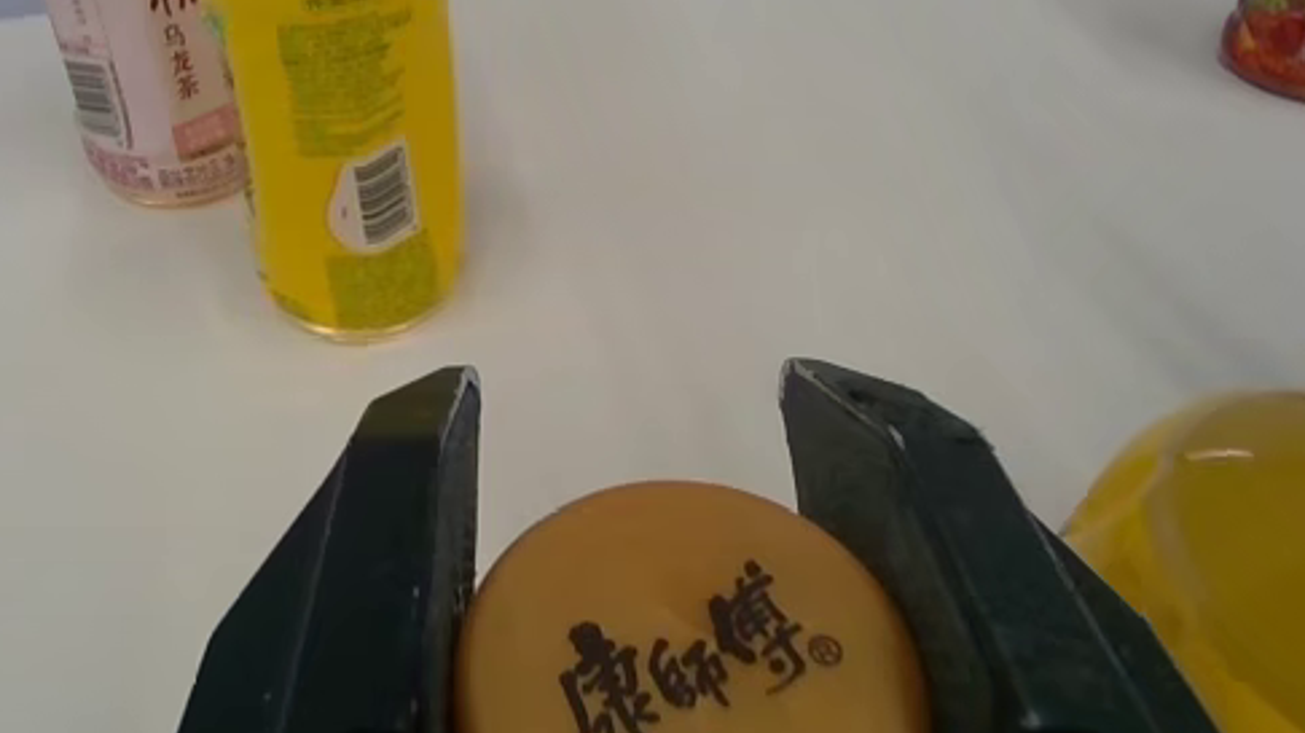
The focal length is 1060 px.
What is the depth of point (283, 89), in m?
0.242
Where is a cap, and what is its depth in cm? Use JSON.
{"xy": [691, 704], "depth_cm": 6.5}
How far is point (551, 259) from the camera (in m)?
0.325
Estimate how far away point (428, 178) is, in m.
0.276
